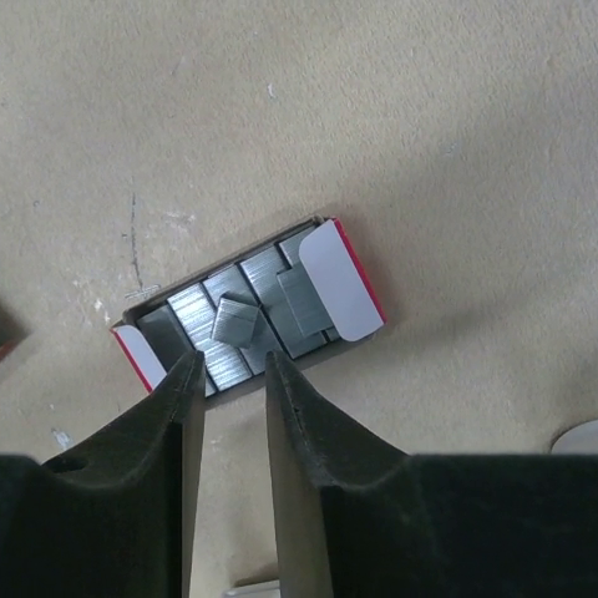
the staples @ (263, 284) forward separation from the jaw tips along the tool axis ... 0.027 metres.
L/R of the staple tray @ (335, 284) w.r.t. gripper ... Right.
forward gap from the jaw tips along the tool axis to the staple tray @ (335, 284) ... 0.020 metres.
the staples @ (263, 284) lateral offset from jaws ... Right by 0.008 metres.
